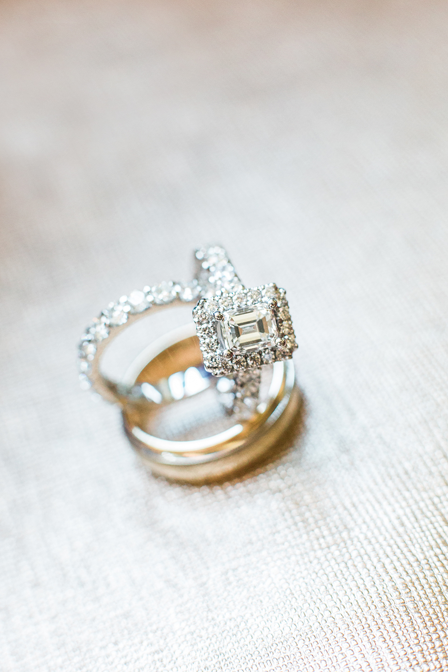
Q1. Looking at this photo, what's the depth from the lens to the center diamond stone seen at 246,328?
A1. 0.088 metres

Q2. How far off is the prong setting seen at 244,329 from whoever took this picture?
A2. 0.088 metres

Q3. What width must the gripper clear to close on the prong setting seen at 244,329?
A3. 0.010 metres

